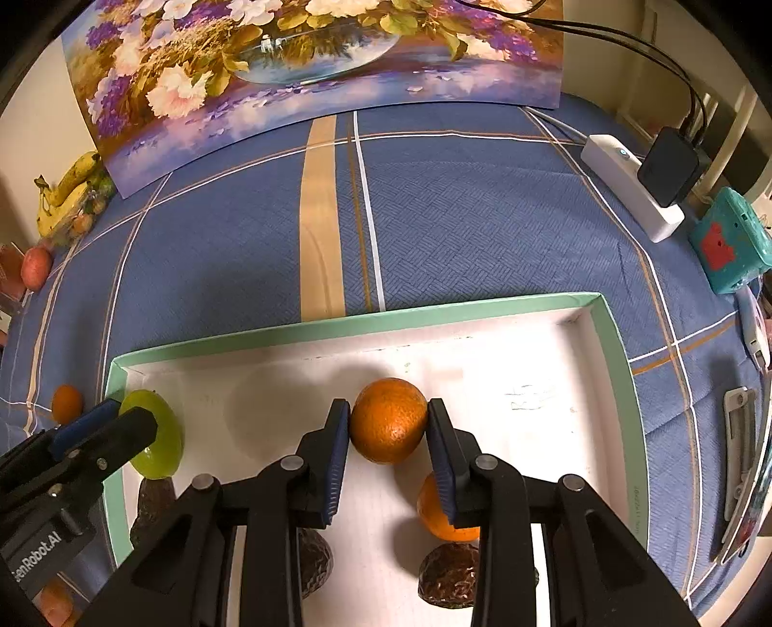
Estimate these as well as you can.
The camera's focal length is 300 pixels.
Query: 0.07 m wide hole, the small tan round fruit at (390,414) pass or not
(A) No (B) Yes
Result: B
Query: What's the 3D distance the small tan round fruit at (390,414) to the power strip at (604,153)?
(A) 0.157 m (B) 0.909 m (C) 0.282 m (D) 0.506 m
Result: C
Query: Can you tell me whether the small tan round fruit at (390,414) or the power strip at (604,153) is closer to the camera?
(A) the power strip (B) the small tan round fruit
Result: B
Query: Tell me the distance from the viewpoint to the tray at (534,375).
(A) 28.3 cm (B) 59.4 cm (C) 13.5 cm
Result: C
